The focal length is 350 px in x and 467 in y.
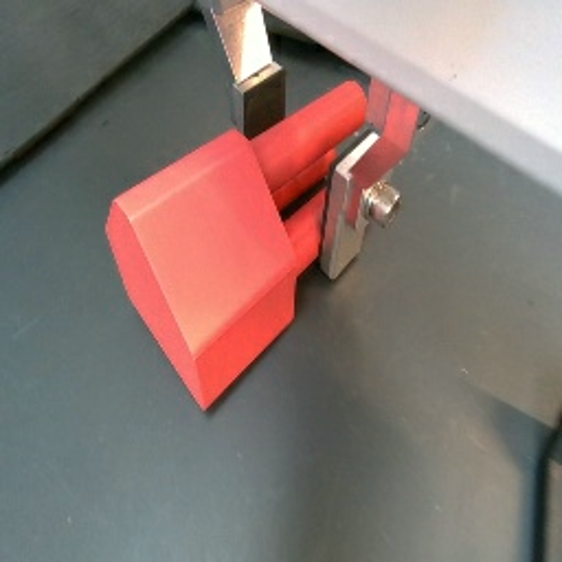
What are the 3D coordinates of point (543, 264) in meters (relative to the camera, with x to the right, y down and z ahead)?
(0.111, -0.006, 0.141)

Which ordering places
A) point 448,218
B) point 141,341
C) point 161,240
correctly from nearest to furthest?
point 161,240 → point 141,341 → point 448,218

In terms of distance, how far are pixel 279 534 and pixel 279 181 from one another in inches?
3.52

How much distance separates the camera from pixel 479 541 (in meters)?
0.10

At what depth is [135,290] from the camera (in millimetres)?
126

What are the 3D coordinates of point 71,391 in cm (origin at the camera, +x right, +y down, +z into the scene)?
(-7.3, 2.9, 12.2)

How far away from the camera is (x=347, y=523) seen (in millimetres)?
99

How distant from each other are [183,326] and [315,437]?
50 mm

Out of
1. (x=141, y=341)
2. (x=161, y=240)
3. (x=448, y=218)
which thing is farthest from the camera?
(x=448, y=218)

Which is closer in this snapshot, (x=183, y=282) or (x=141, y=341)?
(x=183, y=282)

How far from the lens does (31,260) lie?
0.500ft

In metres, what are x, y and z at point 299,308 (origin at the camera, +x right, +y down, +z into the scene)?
(0.010, 0.007, 0.135)

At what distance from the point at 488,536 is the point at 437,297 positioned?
63 millimetres

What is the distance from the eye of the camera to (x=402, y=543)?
0.316 feet

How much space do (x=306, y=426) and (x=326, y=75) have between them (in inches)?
6.79

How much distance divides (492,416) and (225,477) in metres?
0.09

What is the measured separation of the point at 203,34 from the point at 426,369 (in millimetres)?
235

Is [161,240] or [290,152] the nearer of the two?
[161,240]

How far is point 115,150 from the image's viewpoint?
0.19 metres

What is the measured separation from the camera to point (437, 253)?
0.15 meters

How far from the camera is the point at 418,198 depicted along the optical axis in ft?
0.53

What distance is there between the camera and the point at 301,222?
141 millimetres

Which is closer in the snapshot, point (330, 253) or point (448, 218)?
point (330, 253)
